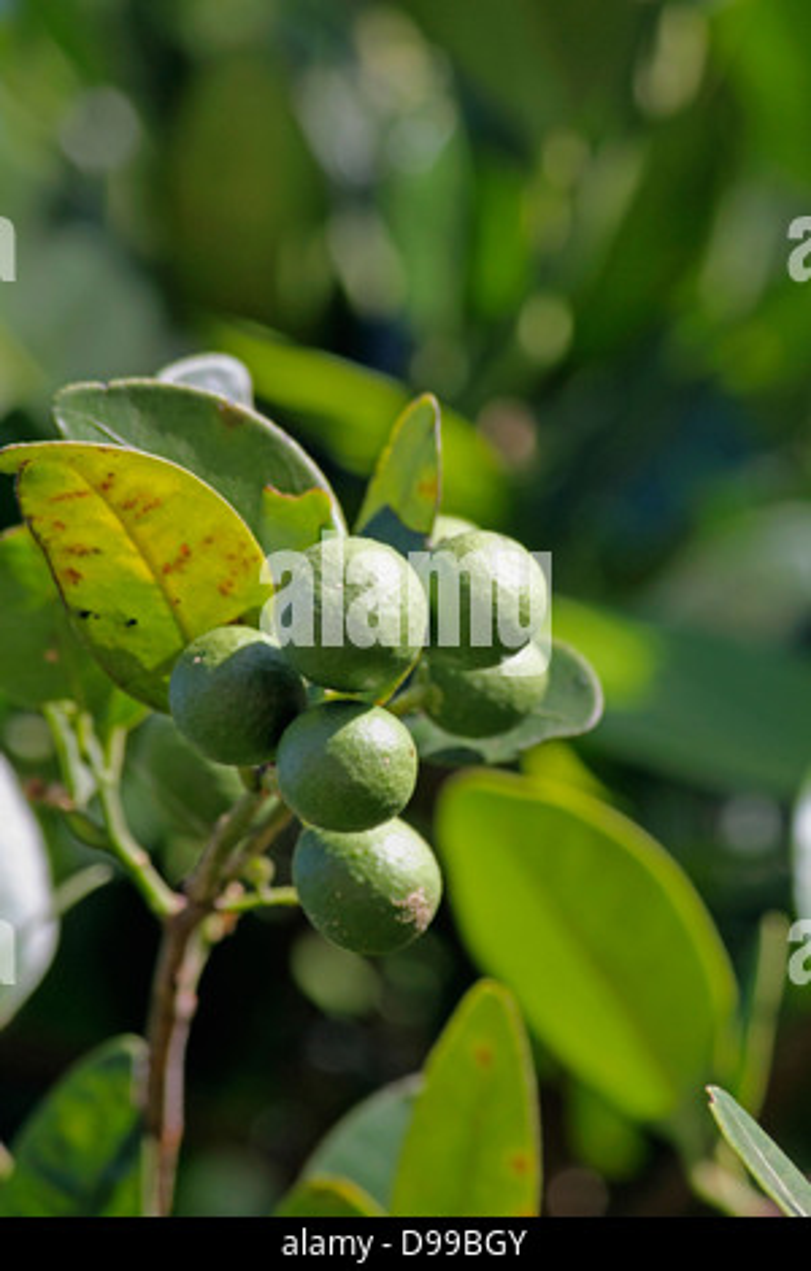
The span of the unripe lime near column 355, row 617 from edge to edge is 18 millimetres.
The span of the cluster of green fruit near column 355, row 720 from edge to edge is 50 millimetres.
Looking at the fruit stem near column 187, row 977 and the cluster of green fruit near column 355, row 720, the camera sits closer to the cluster of green fruit.
